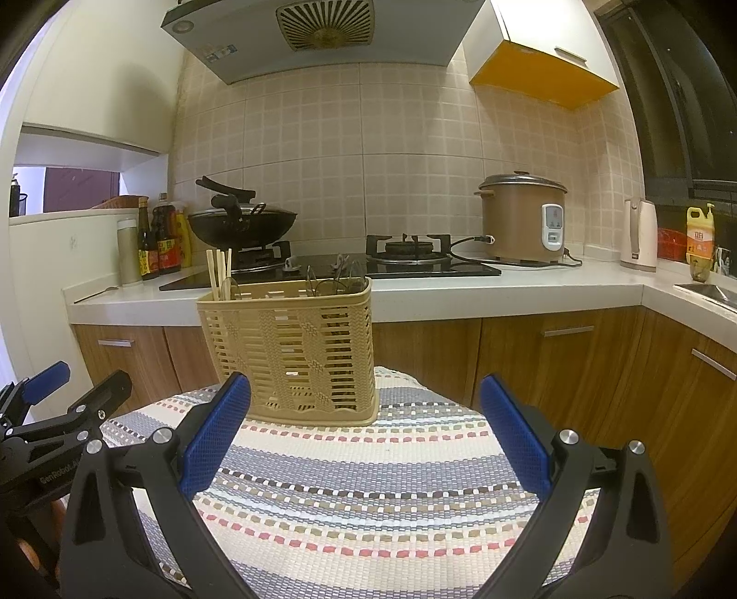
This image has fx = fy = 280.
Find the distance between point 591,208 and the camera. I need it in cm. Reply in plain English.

Relative to the camera, point 591,208 sits at a depth of 89.0cm.

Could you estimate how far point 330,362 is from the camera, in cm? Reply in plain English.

Point 330,362 appears at a camera distance of 26.3cm.

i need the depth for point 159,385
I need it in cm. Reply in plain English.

The range from the camera to point 159,385 is 49.0cm.

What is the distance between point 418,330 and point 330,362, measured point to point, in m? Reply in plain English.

A string stretched from point 418,330 to point 330,362 would measure 0.227m.

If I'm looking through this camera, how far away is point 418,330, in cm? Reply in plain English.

Point 418,330 has a depth from the camera of 45.5cm.

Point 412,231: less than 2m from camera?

yes

